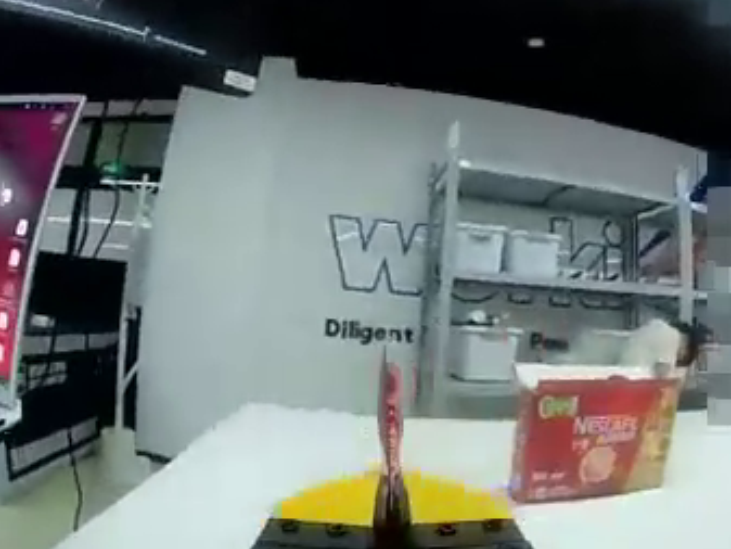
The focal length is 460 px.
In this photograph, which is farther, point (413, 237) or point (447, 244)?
point (413, 237)

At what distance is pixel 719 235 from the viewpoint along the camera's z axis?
9.225 ft

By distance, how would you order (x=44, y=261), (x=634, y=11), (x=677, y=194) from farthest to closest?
1. (x=44, y=261)
2. (x=677, y=194)
3. (x=634, y=11)

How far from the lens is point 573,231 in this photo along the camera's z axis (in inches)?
111.57

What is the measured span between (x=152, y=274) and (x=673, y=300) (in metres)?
3.322

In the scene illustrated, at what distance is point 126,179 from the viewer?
321.0 centimetres

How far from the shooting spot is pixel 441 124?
2898 mm

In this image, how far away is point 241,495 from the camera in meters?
0.498

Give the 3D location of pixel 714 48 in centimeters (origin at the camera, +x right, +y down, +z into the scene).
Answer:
(205.0, -134.4, 187.1)

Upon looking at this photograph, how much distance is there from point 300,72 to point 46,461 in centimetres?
275.9

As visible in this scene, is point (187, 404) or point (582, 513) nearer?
point (582, 513)

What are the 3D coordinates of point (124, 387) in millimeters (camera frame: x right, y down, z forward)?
(-1279, 595, 2127)

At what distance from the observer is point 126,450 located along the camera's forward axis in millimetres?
2170

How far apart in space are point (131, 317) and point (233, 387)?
2.310 ft

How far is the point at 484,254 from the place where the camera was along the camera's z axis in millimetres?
2252

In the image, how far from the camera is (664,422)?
523mm

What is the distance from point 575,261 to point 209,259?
232.0cm

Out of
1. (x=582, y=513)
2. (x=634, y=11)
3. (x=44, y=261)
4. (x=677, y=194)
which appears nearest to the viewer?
(x=582, y=513)

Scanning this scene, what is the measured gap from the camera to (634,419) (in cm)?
52.1

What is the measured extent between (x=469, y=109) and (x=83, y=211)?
308.0 centimetres

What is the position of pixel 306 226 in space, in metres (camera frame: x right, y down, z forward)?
(-0.360, -0.289, 2.773)

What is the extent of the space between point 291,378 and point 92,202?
219.3 centimetres

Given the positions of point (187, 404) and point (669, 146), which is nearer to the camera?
point (187, 404)
